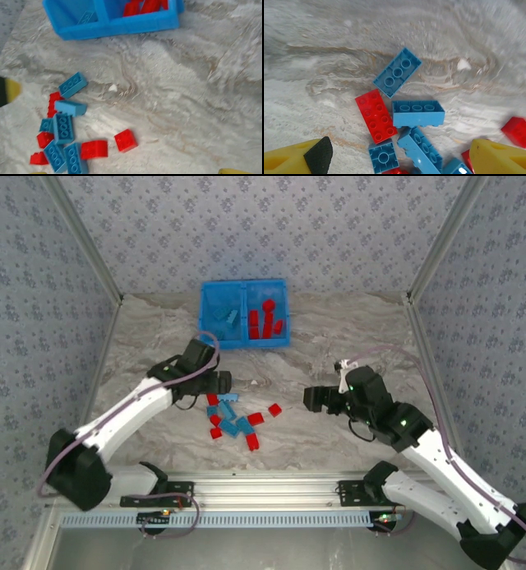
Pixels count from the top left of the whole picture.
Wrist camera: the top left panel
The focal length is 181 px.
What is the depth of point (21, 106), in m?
0.50
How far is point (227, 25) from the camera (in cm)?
33.4
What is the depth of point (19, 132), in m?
0.46
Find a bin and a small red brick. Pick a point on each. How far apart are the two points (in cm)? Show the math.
Bin: at (116, 27), depth ≈ 38.6 cm
Small red brick: at (126, 140), depth ≈ 31.6 cm
Gap in the image plane ≈ 23.1 cm
Depth gap = 38.6 − 31.6 = 7.0 cm
Distance = √(gap in the image plane² + depth gap²) = √(23.1² + 7.0²) = 24.1 cm
